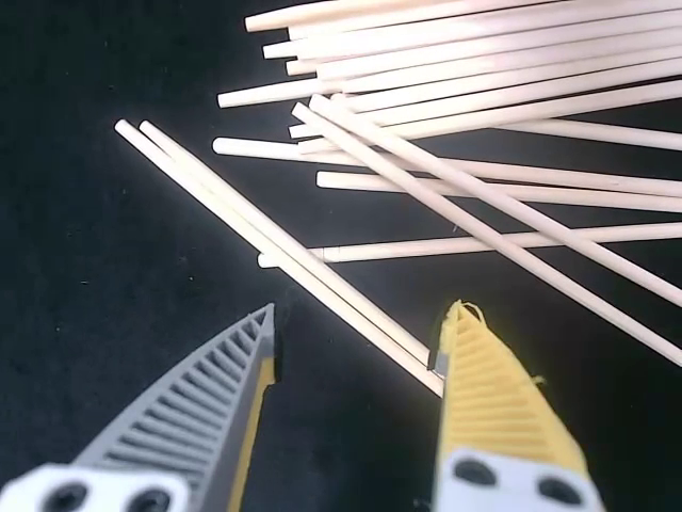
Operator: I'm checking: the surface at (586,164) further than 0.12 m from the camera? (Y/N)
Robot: Y
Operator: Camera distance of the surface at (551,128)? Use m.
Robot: In camera coordinates, the surface at (551,128) has a depth of 0.176 m.
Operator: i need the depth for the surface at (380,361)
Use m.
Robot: The photo places the surface at (380,361) at a depth of 0.191 m.
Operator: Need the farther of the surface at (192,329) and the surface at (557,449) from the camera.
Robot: Of the surface at (192,329) and the surface at (557,449), the more distant from the viewpoint is the surface at (192,329).
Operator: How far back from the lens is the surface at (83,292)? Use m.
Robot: Measured from the camera, the surface at (83,292) is 0.189 m away.
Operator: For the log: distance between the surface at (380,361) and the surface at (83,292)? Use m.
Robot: The estimated distance from the surface at (83,292) to the surface at (380,361) is 0.119 m.
